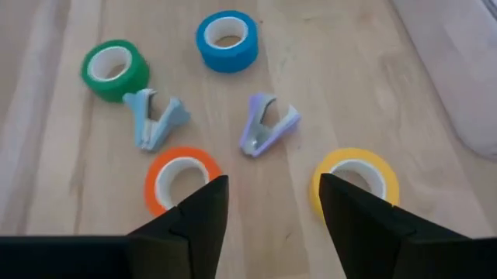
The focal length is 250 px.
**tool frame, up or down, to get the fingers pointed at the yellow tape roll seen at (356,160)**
down

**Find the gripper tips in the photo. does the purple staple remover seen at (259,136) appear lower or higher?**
higher

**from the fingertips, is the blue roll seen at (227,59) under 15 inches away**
yes

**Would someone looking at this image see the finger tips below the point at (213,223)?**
no

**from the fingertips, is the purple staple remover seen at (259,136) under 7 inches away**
yes

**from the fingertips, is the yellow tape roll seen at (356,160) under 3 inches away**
no

